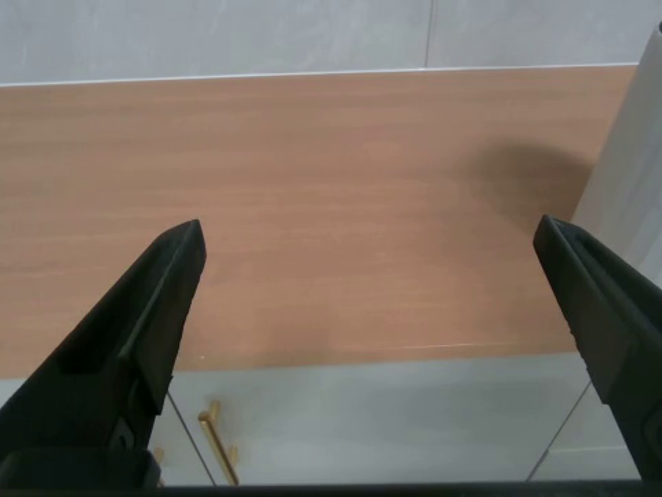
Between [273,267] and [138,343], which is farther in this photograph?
[273,267]

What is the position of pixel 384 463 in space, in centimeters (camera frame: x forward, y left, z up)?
(51.9, -6.4, -25.3)

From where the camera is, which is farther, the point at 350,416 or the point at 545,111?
the point at 545,111

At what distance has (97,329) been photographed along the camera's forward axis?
8.6 centimetres

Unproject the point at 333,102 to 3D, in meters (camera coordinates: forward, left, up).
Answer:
(0.708, -0.005, 0.232)

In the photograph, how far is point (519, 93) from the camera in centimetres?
73.4

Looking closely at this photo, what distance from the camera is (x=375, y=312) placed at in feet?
1.223

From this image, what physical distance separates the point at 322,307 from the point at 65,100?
24.78 inches

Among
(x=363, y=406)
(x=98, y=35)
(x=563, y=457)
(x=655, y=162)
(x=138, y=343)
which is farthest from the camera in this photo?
(x=98, y=35)

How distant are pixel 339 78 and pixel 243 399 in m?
0.603

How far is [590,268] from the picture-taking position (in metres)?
0.102

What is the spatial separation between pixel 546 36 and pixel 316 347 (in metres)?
0.747

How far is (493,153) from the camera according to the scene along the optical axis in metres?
0.576

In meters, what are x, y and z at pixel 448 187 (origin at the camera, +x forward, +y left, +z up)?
(0.517, -0.139, 0.072)

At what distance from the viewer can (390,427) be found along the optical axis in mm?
446

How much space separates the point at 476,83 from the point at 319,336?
607 millimetres

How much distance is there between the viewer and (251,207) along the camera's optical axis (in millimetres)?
491

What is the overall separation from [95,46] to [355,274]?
65.5 centimetres

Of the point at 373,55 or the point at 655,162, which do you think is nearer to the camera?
the point at 655,162

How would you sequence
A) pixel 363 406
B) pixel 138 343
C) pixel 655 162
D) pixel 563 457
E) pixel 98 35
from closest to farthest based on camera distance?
pixel 138 343, pixel 655 162, pixel 363 406, pixel 563 457, pixel 98 35

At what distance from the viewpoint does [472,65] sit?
81.3 cm

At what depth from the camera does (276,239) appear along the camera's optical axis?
1.473 ft

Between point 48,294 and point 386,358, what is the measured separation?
0.301 metres
